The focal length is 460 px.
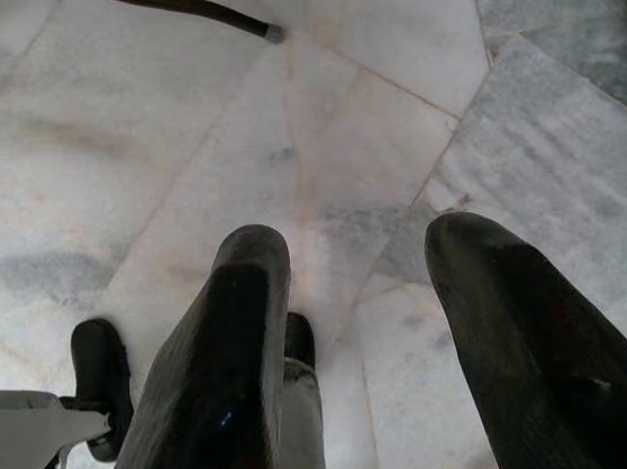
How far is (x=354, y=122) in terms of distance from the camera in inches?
26.48

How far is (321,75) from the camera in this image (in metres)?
0.680

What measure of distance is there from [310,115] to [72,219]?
0.390 metres

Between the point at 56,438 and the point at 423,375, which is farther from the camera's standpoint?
the point at 423,375

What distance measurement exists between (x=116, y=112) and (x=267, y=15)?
27.8 cm

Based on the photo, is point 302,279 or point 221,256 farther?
point 302,279

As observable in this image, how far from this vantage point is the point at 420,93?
0.675m

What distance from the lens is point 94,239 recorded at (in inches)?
26.47

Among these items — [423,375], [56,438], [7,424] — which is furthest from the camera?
[423,375]

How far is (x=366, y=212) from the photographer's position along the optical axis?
66.1 cm

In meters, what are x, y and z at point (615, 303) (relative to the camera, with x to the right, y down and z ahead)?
(0.432, 0.099, 0.654)

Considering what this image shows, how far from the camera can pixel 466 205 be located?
663 mm

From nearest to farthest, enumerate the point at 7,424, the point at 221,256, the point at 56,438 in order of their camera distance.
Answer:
the point at 221,256 < the point at 7,424 < the point at 56,438

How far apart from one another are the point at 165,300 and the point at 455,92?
1.729 feet

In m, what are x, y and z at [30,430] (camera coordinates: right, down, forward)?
(-0.255, 0.176, 0.411)

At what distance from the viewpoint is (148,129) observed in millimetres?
682

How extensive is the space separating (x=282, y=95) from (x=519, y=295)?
2.143 ft

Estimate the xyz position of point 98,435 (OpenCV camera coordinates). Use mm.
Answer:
(-276, 258, 586)

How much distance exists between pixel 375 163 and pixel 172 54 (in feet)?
1.163

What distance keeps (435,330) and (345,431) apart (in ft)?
0.622

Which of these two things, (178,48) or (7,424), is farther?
(178,48)

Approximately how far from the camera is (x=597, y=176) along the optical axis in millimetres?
664

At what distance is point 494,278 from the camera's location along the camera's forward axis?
72 mm
